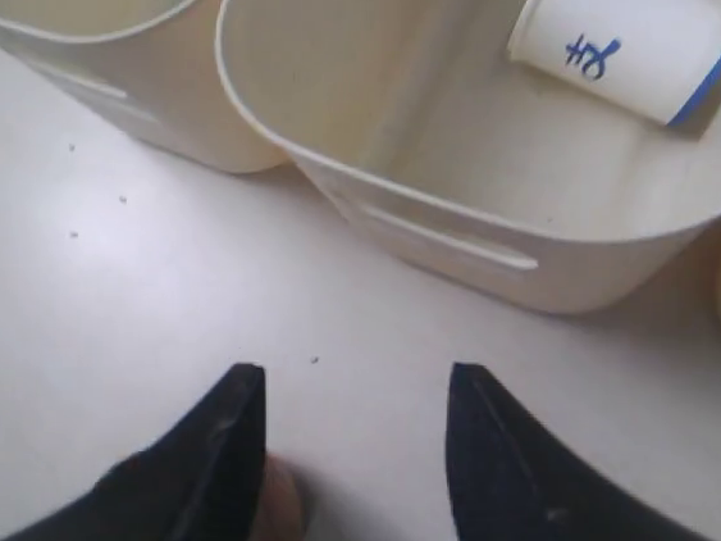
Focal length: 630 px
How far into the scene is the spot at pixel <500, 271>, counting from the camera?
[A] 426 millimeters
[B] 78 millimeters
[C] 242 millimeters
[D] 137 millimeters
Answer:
[C] 242 millimeters
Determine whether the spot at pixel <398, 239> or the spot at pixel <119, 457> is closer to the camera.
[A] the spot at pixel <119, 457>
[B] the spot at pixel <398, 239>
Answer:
[B] the spot at pixel <398, 239>
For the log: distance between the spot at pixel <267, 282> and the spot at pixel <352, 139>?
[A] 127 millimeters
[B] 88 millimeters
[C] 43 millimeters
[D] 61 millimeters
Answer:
[B] 88 millimeters
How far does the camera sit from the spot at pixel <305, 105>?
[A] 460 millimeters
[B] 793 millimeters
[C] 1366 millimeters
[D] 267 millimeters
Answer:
[D] 267 millimeters
